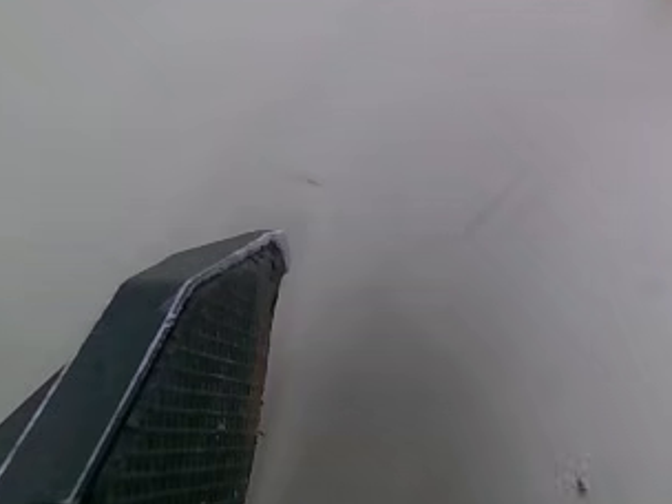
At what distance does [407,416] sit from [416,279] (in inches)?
0.77

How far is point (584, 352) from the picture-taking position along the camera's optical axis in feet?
0.358

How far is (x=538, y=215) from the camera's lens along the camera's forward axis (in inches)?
4.79

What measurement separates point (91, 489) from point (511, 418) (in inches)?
2.27

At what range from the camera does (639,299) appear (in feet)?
0.370

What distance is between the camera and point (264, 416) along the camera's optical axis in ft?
0.345

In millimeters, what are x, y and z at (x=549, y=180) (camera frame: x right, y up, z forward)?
(31, 11, 125)

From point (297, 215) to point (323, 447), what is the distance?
0.113 feet

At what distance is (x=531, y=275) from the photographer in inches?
4.57

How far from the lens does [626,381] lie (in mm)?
107

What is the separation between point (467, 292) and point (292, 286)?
2.3 cm

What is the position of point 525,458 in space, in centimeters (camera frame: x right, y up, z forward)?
(2.2, -2.4, 10.2)

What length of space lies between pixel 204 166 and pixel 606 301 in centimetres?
6.0

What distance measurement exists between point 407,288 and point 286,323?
17 mm

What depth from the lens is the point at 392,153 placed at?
129mm

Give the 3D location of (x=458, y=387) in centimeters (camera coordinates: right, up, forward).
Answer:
(1.5, -1.7, 10.7)

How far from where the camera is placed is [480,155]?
12.9 cm

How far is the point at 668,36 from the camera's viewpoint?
5.64 inches
